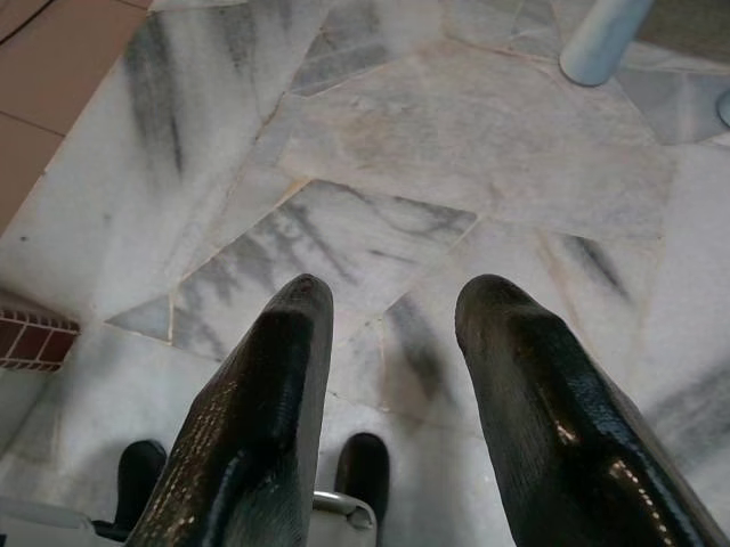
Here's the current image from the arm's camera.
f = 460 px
Give the 3D distance separating the surface at (665, 378) and the surface at (716, 64). Roughly is fine. Write numbers in words.

fifty-four centimetres

What's the as-the-crow-flies distance from the surface at (340, 176) to the surface at (95, 406)? Roughly is fine. Write numbers in words.

forty-nine centimetres

I'm trying to tell which is farther from the camera, the surface at (665, 378) or the surface at (716, 64).

the surface at (716, 64)

How far apart, point to point, are the surface at (719, 362) and the surface at (465, 73)? Roughly is fine. Write numbers in words.

fifty-seven centimetres

